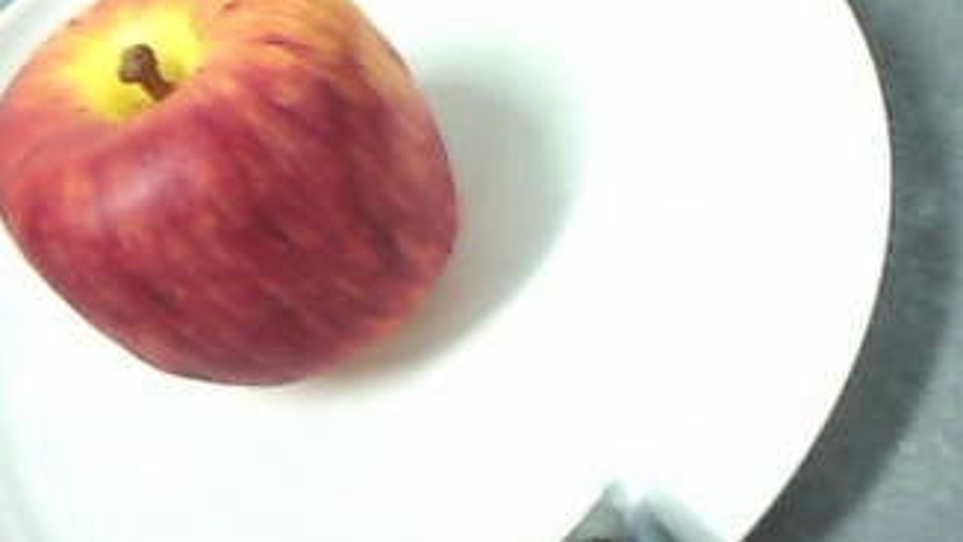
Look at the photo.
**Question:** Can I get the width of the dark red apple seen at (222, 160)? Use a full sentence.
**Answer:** A grasp on the dark red apple seen at (222, 160) requires a jaw opening of about 68 millimeters.

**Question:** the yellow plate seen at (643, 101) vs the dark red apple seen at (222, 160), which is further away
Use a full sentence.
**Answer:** When the yellow plate seen at (643, 101) and the dark red apple seen at (222, 160) are compared by camera distance, the farther is the yellow plate.

